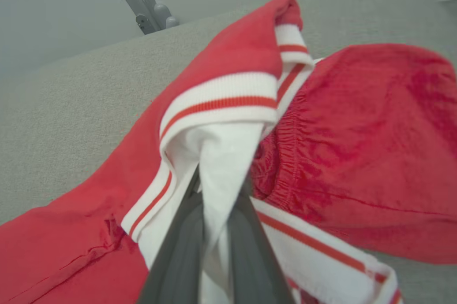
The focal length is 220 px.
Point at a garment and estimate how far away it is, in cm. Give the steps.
Pixel: (372, 161)
Opposite edges: (370, 45), (370, 249)
Size in the image = 249 - 45 = 204 px
Physical size ~ 16.5 cm
Distance from the camera = focal length * physical size / size in the image = 220 * 16.5 / 204 = 17.8 cm
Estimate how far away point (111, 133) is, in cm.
27.6
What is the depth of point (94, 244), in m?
0.20
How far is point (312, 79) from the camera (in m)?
0.18
